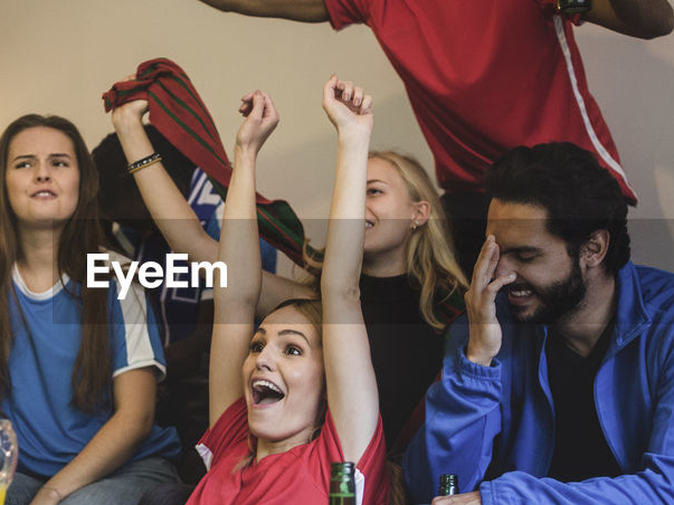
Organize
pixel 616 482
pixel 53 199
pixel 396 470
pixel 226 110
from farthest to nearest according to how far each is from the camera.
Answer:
pixel 226 110 → pixel 53 199 → pixel 396 470 → pixel 616 482

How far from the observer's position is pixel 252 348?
2.17m

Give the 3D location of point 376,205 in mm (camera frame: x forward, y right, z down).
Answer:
(2573, 81, -100)

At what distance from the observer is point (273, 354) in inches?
83.0

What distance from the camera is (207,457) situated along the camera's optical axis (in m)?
2.25

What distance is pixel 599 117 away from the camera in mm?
2738

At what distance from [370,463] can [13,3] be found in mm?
2749

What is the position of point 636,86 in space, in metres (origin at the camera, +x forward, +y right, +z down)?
(2.96, 0.71, -0.40)

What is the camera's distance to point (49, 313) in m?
2.71

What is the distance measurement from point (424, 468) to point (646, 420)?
1.25 ft

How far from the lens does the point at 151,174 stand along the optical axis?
8.95 feet

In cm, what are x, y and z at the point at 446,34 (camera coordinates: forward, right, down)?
(278, 25, -49)

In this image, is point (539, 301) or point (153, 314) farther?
point (153, 314)

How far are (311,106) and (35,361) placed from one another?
1216 mm

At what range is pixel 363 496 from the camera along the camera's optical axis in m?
2.04

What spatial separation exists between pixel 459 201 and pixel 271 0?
2.23 ft

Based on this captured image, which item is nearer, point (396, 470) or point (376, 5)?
point (396, 470)

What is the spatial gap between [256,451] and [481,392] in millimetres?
409

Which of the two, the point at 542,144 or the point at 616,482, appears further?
the point at 542,144

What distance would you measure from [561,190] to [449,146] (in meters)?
0.74

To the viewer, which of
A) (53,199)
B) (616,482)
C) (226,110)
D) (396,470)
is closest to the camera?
(616,482)

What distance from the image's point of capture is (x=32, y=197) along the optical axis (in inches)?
107

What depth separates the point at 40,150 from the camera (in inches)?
109
